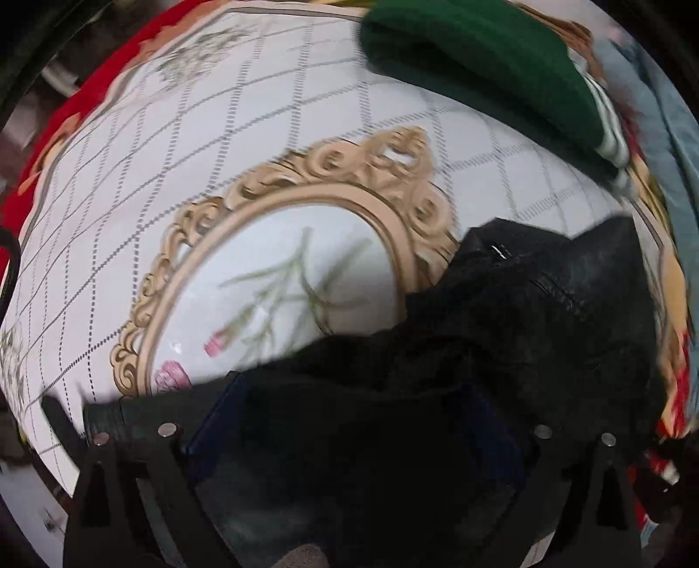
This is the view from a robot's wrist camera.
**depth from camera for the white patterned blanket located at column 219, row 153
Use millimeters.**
The camera sees the white patterned blanket located at column 219, row 153 at a depth of 156 millimeters.

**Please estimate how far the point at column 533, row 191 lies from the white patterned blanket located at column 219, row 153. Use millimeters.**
The 3D distance between the point at column 533, row 191 and the white patterned blanket located at column 219, row 153 comes to 247 millimeters.

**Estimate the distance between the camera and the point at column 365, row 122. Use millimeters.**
The point at column 365, row 122 is at a depth of 169 millimeters.

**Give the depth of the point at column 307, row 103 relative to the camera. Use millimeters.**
The image puts the point at column 307, row 103 at a depth of 170 millimeters.

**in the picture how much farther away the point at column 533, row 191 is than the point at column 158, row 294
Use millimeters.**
With the point at column 158, row 294 set to zero depth, the point at column 533, row 191 sits at 37 millimeters.

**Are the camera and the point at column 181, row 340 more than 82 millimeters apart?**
yes

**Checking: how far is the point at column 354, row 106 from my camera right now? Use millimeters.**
The distance from the camera to the point at column 354, row 106 is 172 millimeters.

